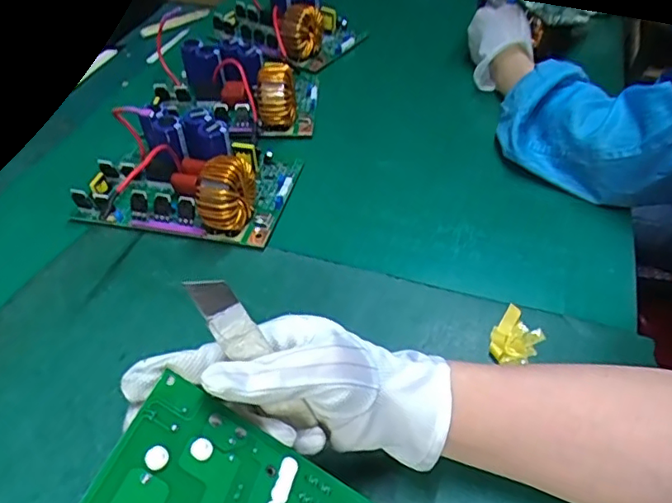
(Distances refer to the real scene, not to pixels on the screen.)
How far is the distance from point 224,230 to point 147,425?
0.266m

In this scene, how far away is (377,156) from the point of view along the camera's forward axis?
63.3 cm

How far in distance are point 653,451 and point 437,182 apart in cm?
32.8

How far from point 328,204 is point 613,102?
11.40 inches

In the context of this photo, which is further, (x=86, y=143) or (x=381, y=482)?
(x=86, y=143)

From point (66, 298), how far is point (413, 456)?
315 millimetres

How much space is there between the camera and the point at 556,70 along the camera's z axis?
1.958 ft

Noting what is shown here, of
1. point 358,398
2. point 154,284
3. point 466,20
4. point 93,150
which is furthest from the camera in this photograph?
point 466,20

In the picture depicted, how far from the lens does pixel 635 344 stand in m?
0.420

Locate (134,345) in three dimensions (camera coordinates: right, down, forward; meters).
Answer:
(-0.155, 0.072, 0.433)

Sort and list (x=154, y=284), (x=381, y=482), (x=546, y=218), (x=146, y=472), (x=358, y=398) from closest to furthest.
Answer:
(x=146, y=472)
(x=358, y=398)
(x=381, y=482)
(x=154, y=284)
(x=546, y=218)

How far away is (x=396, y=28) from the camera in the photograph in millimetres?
806

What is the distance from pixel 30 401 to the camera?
0.404m

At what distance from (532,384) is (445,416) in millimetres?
59

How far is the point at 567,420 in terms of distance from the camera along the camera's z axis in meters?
0.316

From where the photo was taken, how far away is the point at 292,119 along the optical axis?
61.1 cm

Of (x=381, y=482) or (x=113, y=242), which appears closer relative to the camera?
(x=381, y=482)

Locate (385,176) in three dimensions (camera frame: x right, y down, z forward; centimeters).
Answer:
(5.3, -8.0, 60.5)

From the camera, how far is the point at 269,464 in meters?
0.277

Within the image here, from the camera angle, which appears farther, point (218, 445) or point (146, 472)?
point (218, 445)

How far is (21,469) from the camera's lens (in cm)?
36.8

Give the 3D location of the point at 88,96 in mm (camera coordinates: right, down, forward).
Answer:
(-308, -193, 702)

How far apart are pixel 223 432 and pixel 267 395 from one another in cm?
2.8
